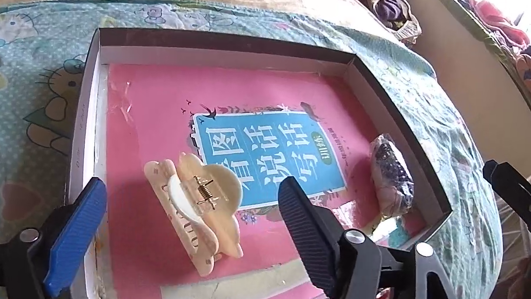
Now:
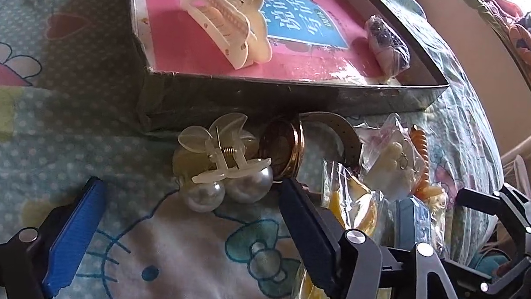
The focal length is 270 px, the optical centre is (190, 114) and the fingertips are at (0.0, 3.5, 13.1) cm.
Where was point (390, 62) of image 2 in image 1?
[389, 203]
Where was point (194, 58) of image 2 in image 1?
[156, 261]
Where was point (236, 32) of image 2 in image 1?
[203, 244]
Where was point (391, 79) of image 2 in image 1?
[387, 221]
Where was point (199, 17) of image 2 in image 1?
[165, 203]
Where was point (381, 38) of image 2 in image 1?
[385, 170]
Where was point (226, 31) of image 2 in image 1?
[193, 235]
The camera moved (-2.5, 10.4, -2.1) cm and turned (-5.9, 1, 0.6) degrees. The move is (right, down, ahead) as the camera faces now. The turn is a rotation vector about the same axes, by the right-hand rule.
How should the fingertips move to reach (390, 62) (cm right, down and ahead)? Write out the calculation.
Match in image 1: (389, 203)
Lens distortion: too large to triangulate
Depth ≈ 19.8 cm
Right of the camera ≈ 18.6 cm
Down from the camera ≈ -4.8 cm
Offset = (right, down, depth) - fingertips = (18.6, -4.8, 19.8) - (0.0, 3.5, 13.1) = (18.6, -8.3, 6.7) cm
Between the fingers? no
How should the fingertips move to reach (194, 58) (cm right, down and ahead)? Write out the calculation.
Match in image 1: (156, 261)
Lens distortion: too large to triangulate
Depth ≈ 16.6 cm
Right of the camera = (x - centre x) × depth / focal length = (194 - 190) × 16.6 / 270 = 0.2 cm
Down from the camera = (y - centre y) × depth / focal length = (58 - 114) × 16.6 / 270 = -3.4 cm
Offset = (right, down, depth) - fingertips = (0.2, -3.4, 16.6) - (0.0, 3.5, 13.1) = (0.2, -6.9, 3.5) cm
Between the fingers? no
